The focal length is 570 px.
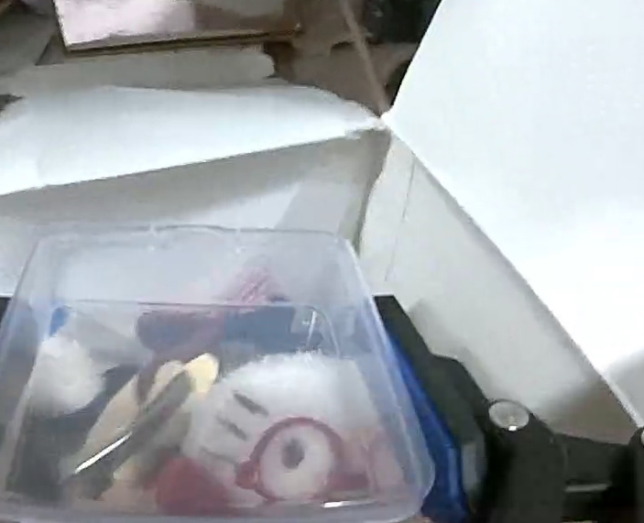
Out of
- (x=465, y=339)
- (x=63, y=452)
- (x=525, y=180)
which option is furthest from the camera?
(x=465, y=339)

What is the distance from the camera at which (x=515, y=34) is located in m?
0.122

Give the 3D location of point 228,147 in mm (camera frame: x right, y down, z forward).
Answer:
(-28, -34, 166)

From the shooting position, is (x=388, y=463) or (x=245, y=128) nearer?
(x=388, y=463)

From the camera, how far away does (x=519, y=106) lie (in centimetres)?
12.3

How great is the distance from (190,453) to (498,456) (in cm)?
4.7

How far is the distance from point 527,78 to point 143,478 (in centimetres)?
11.3

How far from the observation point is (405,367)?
10.2 cm

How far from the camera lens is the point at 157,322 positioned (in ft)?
0.339

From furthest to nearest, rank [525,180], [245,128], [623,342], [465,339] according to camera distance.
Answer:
[245,128] → [465,339] → [525,180] → [623,342]

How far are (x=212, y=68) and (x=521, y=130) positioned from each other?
0.703 feet

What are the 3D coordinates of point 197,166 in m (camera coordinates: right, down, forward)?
(-0.039, -0.030, 0.171)

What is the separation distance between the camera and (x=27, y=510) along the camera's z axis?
0.224 feet

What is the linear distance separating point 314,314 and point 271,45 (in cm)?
24.6

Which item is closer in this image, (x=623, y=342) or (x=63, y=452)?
(x=63, y=452)

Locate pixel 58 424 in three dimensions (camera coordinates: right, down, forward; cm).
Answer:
(-4.0, 2.8, 8.0)

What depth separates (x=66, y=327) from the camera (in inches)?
3.84

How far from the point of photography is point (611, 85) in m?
0.100

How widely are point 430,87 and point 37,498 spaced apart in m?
0.137

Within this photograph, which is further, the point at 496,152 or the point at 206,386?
the point at 496,152

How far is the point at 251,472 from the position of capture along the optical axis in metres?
0.083

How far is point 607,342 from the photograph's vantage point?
10.3cm
